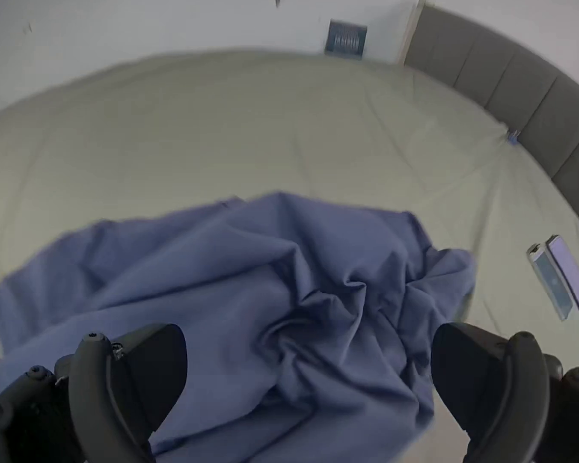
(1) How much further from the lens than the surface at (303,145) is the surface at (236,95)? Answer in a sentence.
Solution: Compared with the surface at (303,145), the surface at (236,95) is farther from the lens by 5.0 inches.
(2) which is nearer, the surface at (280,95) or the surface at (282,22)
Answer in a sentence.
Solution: Of the surface at (282,22) and the surface at (280,95), the one nearer the lens is the surface at (280,95).
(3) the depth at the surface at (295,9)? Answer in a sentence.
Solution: From the lens, the surface at (295,9) is about 25.8 inches away.
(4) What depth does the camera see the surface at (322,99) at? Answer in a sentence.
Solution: The surface at (322,99) has a depth from the camera of 22.5 inches.
